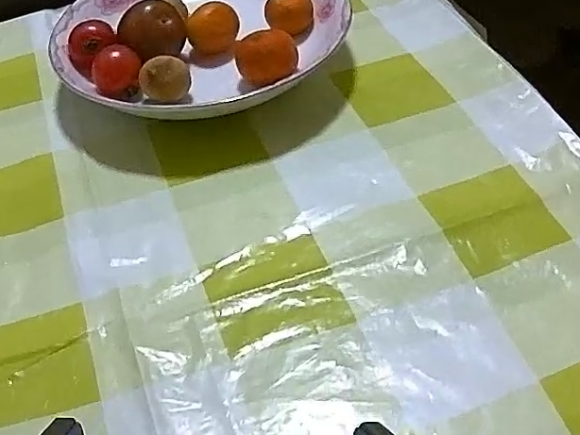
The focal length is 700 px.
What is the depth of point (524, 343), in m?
0.275
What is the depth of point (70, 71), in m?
0.401
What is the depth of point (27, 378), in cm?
29.4
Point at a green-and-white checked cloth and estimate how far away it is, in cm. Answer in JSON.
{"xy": [398, 242], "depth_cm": 32.0}
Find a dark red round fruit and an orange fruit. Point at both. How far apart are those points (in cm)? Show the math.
Dark red round fruit: pixel (88, 37), depth ≈ 40.3 cm
Orange fruit: pixel (266, 58), depth ≈ 37.9 cm
Offset across the image ≈ 10.8 cm
Depth offset = 40.3 - 37.9 = 2.4 cm
Straight-line distance = √(offset across the image² + depth offset²) = √(10.8² + 2.4²) = 11.1 cm
